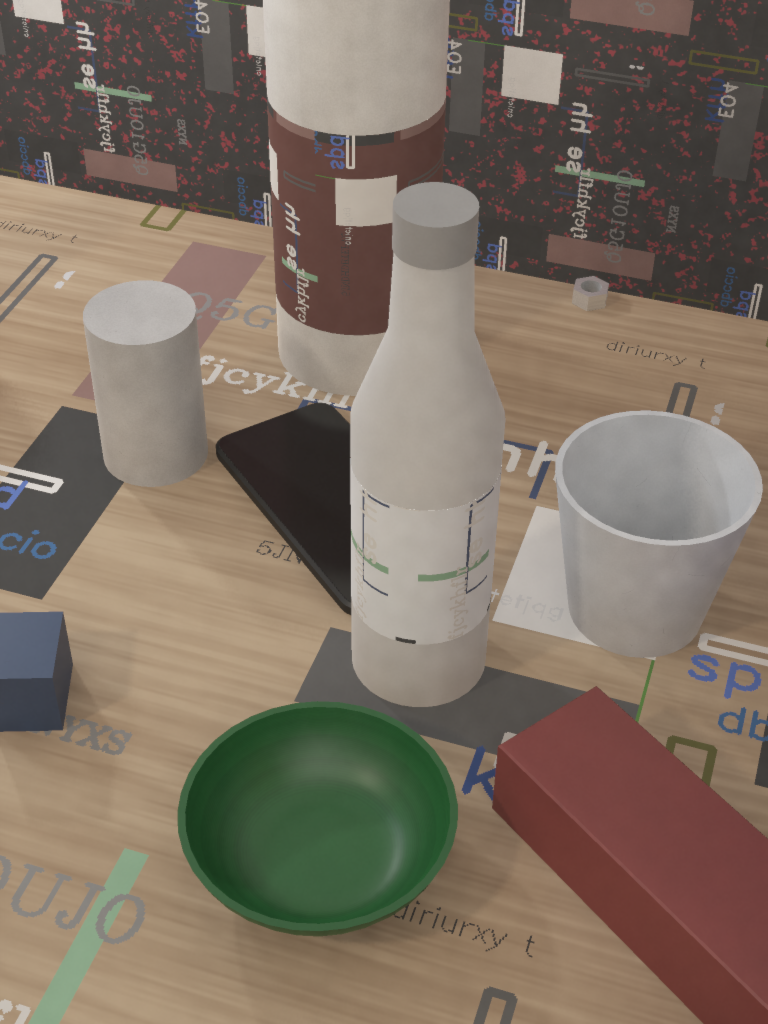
As seen in the photo, which lies farther from the camera: the nut at (590,293) or the bottle at (426,466)?
The more distant is the nut.
How far is the cylinder at (147,382) from me, looking through this camera in inches?
The depth is 28.4 inches.
Who's farther from the camera here, the cup at (650,499) or the spot at (478,515)?
The cup at (650,499), by depth.
Quick one: depth of the spot at (584,431) in inches?
Close to 26.5 inches.
If I'm looking through this camera, how far away is the spot at (121,177) in inches?
The camera is 46.2 inches from the spot at (121,177).
